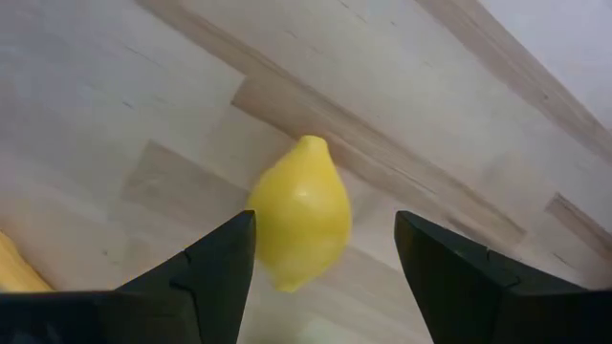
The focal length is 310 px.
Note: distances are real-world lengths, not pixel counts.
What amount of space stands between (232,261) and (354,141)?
0.304ft

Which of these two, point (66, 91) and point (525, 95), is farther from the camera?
point (525, 95)

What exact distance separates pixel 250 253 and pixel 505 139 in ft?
0.494

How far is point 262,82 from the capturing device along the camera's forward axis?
0.135 metres

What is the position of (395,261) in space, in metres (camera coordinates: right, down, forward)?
(0.052, 0.051, 0.178)

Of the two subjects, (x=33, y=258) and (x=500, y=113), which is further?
(x=500, y=113)

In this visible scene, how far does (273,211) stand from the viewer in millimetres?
131

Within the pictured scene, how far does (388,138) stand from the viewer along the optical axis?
154 millimetres

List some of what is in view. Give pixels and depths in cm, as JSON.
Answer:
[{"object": "yellow lemon", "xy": [298, 212], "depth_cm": 12.9}]

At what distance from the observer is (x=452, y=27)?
145mm

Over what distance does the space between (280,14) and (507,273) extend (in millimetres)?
120

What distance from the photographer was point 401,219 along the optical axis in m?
0.104

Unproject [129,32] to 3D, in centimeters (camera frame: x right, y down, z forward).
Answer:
(-6.8, -5.4, 12.0)

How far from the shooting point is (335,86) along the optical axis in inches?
5.57

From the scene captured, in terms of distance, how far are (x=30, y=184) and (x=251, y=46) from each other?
0.356ft

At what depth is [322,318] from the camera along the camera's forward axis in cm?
17.9

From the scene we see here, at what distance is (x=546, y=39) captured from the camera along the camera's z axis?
0.156 m

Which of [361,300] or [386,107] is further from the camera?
[361,300]
